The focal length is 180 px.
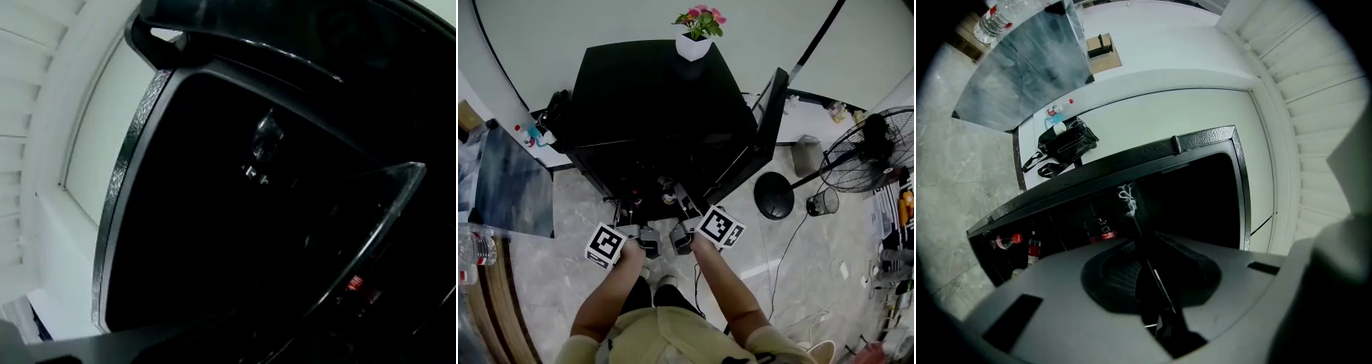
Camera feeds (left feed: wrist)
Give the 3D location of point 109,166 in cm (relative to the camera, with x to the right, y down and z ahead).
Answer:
(-78.7, -12.8, 118.1)

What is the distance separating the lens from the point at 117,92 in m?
1.19

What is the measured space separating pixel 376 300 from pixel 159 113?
477mm

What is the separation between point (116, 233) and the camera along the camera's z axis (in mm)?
169

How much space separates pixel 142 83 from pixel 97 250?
119.3cm

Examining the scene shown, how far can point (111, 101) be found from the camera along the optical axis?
1.21 meters

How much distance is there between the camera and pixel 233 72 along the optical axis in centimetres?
12.4

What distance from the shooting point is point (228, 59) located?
0.407 feet

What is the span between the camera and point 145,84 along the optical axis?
3.525 feet

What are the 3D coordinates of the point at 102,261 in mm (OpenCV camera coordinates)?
(-144, 80, 181)

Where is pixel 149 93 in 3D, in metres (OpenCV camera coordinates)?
(-0.069, -0.078, 0.157)

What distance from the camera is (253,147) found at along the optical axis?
16.7 centimetres

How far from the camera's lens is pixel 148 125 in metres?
0.15

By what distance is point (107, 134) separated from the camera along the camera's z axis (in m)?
1.20

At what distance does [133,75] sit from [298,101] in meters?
1.38
